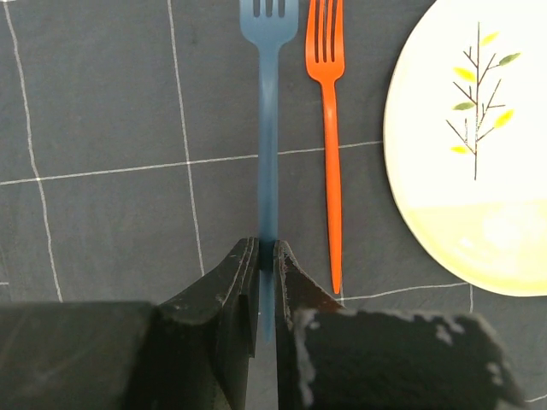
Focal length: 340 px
range to the spot at (44,222) (cm): 19.6
the spot at (64,112) distance to camera (cm): 18.8
the spot at (226,110) camera distance (cm): 19.4
